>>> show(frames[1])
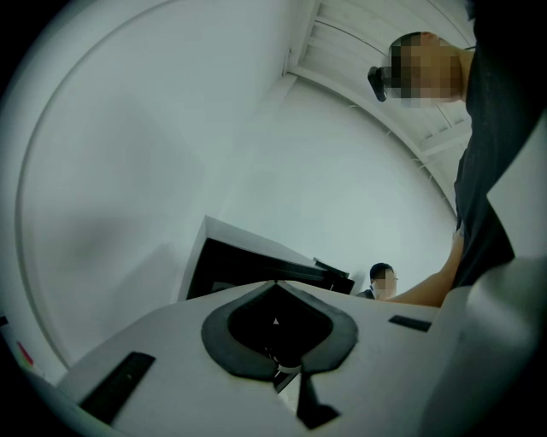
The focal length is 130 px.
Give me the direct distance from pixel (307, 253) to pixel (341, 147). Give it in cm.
It's about 99.6cm.
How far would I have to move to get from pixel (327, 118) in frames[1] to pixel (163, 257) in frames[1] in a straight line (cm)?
168.8cm
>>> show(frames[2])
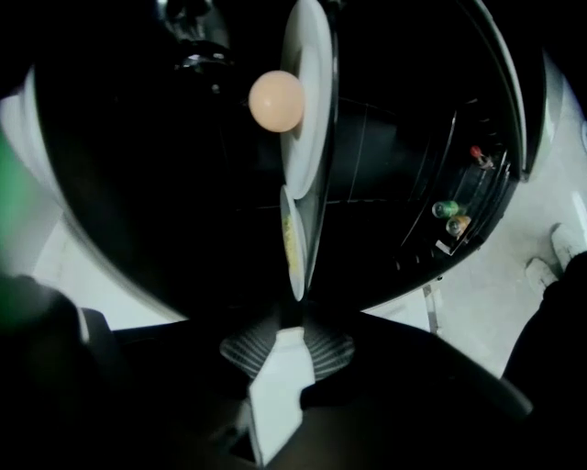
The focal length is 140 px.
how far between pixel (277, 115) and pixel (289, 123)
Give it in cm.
Roughly 1.0cm.
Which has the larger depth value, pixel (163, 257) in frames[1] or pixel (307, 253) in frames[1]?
pixel (307, 253) in frames[1]
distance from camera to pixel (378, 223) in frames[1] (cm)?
104.7cm.
